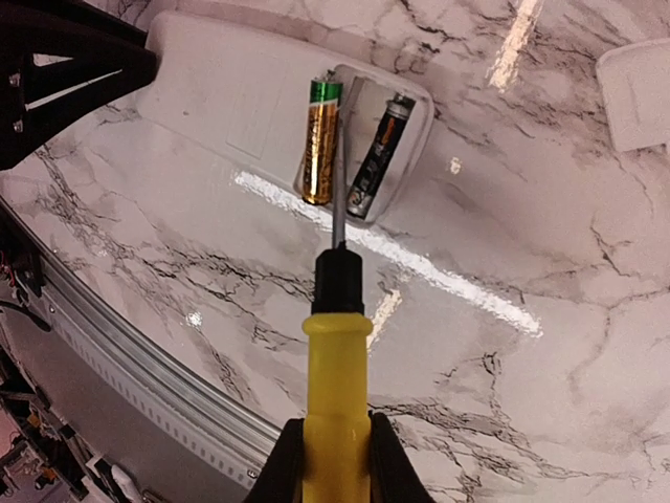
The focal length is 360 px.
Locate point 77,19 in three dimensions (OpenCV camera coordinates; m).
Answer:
(-0.107, -0.098, 0.107)

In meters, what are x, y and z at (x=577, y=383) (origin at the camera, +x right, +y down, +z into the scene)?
(0.115, 0.061, 0.130)

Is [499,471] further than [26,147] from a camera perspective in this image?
Yes

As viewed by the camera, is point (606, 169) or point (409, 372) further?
point (409, 372)

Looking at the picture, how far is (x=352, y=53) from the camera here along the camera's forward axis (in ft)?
0.395

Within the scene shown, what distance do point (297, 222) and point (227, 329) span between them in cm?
8.7

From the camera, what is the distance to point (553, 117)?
0.102m

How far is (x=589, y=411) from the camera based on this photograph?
13.2 centimetres

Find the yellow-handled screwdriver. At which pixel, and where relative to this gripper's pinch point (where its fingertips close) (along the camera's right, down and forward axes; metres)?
(337, 377), offset (0.000, -0.021, -0.012)

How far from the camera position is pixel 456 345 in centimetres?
14.9

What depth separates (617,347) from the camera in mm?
118

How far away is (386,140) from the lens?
116mm

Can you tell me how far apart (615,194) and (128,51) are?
0.637 feet

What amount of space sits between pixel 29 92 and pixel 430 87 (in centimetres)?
17.9

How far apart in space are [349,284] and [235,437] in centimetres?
22.7

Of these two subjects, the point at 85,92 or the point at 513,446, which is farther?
the point at 513,446

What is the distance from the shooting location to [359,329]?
0.087 m

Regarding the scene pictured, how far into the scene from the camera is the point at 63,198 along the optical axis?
235 millimetres
